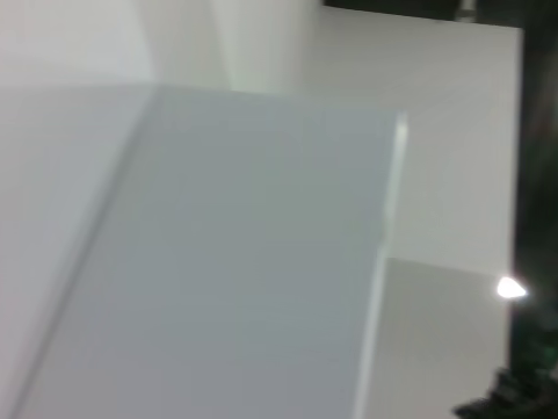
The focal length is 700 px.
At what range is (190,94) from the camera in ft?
3.800

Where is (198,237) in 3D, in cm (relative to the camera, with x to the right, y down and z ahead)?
(-11.3, 4.0, 99.6)

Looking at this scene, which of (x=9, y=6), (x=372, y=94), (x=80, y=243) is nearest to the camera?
(x=9, y=6)

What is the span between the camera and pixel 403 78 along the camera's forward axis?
2.686m

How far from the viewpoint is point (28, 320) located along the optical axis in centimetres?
86.9

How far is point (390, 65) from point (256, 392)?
2074mm

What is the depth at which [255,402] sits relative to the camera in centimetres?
85.3

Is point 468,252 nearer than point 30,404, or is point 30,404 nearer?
point 30,404

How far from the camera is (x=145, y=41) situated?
1114mm

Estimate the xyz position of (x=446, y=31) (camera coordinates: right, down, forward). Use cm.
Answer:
(65.8, -70.2, 282.3)

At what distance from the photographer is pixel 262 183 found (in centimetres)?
104.5

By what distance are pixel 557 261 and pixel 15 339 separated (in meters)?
5.092

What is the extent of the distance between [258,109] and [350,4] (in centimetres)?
196.3

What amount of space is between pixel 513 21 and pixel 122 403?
2638mm

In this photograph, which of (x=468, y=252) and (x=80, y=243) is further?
(x=468, y=252)

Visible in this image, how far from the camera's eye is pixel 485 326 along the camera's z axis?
209.2cm

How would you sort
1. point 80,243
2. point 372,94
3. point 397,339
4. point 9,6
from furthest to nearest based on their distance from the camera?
point 372,94, point 397,339, point 80,243, point 9,6

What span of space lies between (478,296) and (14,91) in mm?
1682

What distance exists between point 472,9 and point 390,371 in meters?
1.625

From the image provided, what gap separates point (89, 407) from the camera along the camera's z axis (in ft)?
2.817

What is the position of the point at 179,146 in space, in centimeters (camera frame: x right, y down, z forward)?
(-15.5, -9.8, 109.5)

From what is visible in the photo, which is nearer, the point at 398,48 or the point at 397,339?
the point at 397,339

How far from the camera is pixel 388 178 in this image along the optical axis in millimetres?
1038
